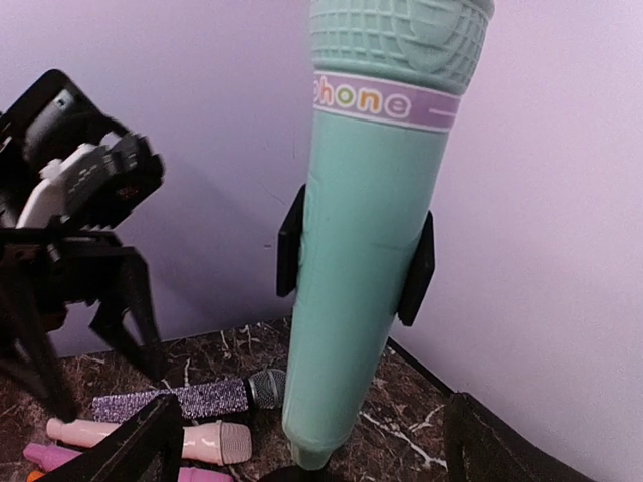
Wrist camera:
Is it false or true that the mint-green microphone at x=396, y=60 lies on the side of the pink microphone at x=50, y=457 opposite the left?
True.
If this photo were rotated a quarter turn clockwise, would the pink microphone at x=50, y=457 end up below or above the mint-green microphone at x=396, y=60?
Above.
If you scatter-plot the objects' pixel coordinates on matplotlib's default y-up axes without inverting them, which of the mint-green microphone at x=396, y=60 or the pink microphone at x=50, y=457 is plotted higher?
The pink microphone.
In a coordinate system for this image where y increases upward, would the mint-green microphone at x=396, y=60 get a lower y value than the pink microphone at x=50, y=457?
No.
